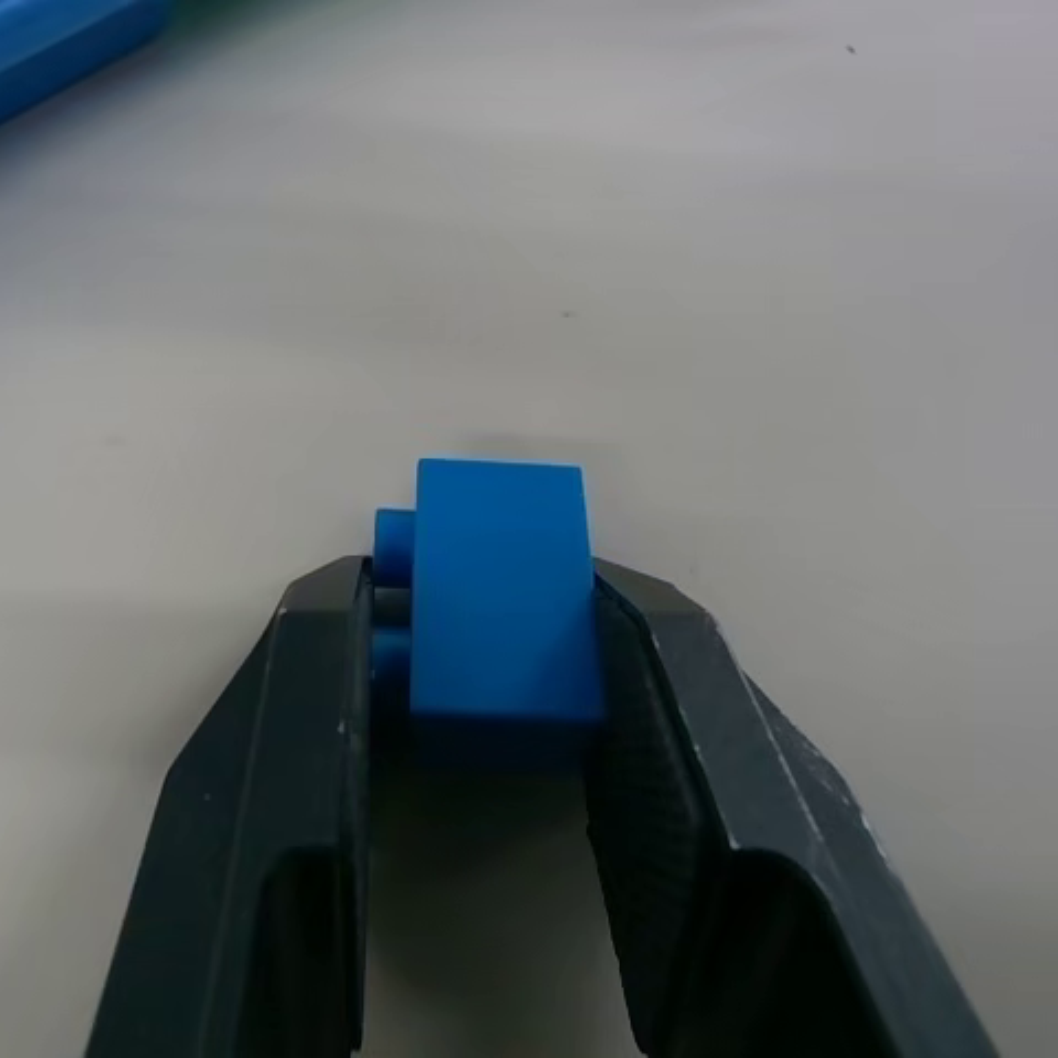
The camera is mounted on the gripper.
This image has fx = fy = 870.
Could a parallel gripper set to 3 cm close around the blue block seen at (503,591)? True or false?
true
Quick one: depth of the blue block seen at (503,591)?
8.3 cm
